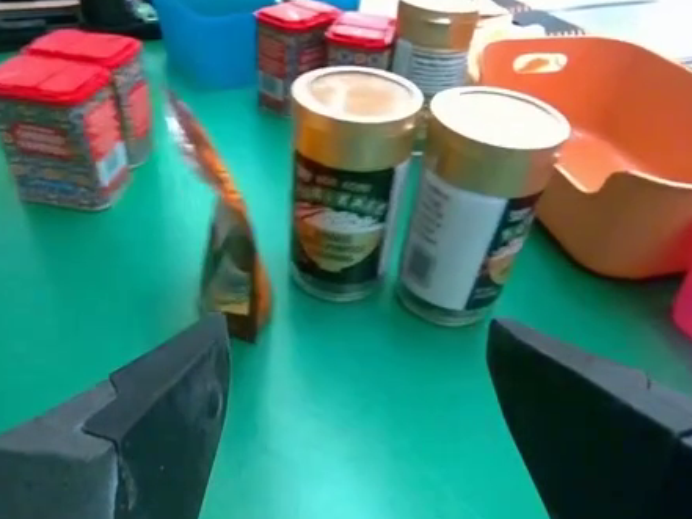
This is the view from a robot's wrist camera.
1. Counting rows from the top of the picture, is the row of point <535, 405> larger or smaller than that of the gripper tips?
Larger.
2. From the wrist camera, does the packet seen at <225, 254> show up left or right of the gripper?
left
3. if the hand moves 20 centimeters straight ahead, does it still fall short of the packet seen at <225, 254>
Nope.
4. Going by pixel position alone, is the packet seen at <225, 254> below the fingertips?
Nope.
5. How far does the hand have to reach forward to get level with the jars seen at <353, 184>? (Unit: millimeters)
125
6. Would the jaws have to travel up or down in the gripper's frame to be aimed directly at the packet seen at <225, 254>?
down
